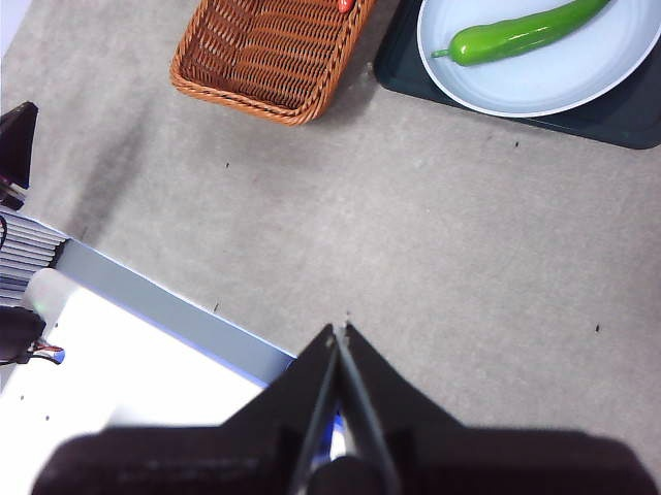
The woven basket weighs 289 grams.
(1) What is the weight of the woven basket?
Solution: 289 grams
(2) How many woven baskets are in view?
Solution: One
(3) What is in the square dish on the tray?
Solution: The dish is round, not square, and it has a green pepper in it.
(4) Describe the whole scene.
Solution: A grey surface is seen from above, with a brown woven basket and a pale round dish holding a green pepper on a dark tray near the top. Dark gripper parts fill the bottom of the view. A bright white area and some dark equipment are on the left.
(5) what depth is the pepper @ (516, 35) at
Solution: 39.4 cm
(6) Measure the straight-line distance from point (155, 111) to the pepper @ (516, 35).
Solution: 41.7 cm
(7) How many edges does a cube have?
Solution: Twelve edges
(8) For the plate @ (578, 72) and point (155, 111), whose distance to the camera is larger?
Solution: point (155, 111)
